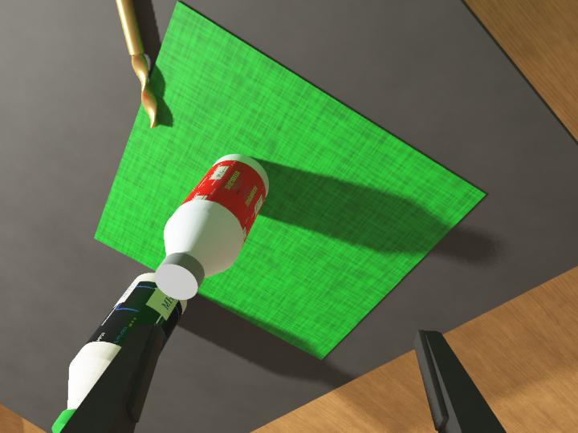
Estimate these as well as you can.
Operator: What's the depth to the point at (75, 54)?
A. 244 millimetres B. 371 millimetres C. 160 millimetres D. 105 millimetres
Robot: B
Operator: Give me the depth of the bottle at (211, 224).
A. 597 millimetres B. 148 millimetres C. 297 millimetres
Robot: C
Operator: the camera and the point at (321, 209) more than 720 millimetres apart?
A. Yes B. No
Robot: B
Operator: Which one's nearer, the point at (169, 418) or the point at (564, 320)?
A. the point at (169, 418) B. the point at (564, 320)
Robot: A
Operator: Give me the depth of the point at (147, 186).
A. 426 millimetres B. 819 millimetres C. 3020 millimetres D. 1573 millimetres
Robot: A
